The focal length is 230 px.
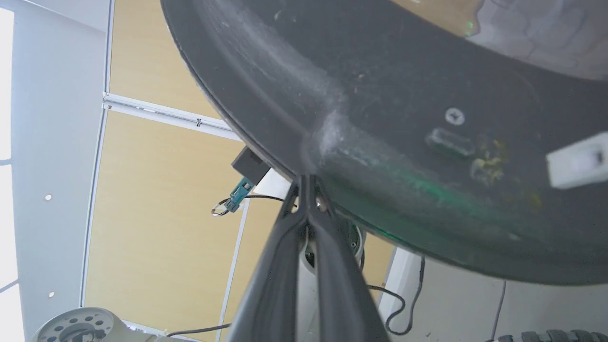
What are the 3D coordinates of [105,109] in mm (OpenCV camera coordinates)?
(-831, -252, 961)

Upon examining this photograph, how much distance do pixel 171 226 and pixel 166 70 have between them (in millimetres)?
672

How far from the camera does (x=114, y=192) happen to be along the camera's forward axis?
102.9cm

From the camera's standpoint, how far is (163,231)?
1050 millimetres

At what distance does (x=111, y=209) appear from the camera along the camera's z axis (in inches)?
41.01

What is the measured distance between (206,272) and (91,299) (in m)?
0.60

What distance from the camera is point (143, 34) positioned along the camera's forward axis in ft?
2.99

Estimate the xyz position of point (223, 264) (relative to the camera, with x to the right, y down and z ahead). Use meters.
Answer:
(-0.362, 0.439, 1.066)

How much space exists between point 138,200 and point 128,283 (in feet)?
1.42

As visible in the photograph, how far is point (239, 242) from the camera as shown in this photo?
101.0cm

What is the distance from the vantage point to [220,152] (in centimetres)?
98.7

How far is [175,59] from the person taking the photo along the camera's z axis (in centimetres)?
92.1

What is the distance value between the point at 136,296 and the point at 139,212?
0.43 metres

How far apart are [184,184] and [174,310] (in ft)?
2.10

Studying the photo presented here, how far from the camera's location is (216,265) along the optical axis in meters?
1.07

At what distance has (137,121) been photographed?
3.200ft

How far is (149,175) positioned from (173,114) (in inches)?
11.49

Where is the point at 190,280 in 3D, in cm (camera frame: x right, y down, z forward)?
(-52.6, 52.6, 108.5)
